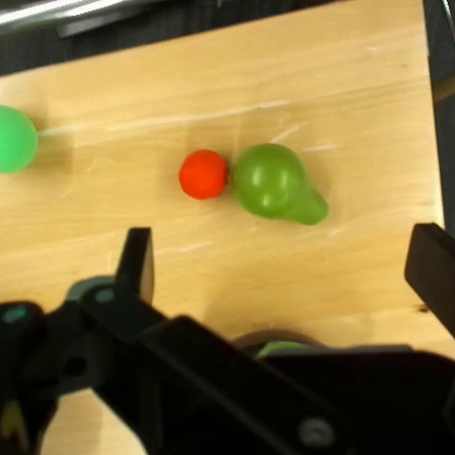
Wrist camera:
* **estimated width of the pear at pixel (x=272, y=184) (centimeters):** 6.1
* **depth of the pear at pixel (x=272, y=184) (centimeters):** 38.7
